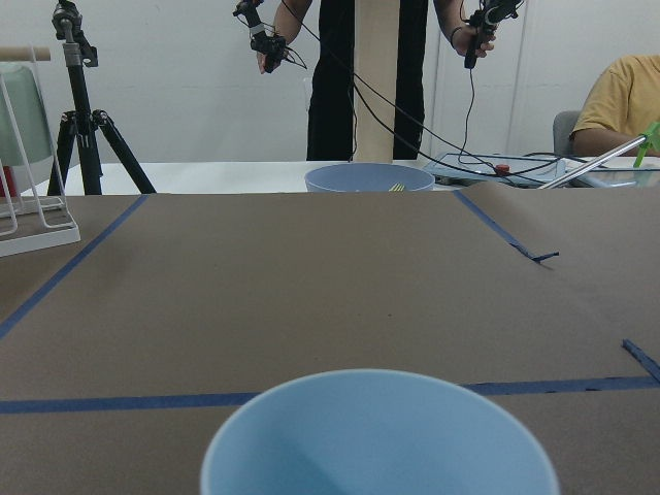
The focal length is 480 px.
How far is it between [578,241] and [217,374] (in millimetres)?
371

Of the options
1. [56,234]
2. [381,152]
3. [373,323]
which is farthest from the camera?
[381,152]

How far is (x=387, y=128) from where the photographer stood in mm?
1115

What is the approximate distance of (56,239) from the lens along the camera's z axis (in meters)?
0.452

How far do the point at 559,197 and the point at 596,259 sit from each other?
0.661 ft

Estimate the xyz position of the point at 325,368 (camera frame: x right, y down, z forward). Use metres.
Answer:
(-0.003, 0.069, 0.280)

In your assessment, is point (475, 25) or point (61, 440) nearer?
point (61, 440)

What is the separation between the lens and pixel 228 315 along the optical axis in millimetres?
337

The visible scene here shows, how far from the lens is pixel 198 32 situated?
2212 mm

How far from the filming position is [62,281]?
1.263 ft

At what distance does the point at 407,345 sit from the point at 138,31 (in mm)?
2347

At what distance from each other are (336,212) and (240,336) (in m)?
0.265

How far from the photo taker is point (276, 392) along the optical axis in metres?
0.181

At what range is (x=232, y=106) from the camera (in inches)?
92.95

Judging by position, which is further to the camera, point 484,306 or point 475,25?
point 475,25

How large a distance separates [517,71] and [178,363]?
2559 millimetres

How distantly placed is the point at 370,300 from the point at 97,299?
8.02 inches

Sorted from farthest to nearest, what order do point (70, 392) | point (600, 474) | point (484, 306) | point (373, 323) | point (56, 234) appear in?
point (56, 234) → point (484, 306) → point (373, 323) → point (70, 392) → point (600, 474)

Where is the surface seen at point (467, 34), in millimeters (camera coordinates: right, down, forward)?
(381, -600, 1333)

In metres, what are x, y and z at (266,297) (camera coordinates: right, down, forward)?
(-0.048, 0.036, 0.362)

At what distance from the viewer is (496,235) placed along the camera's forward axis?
48.3 centimetres

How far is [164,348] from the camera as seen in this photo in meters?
0.300
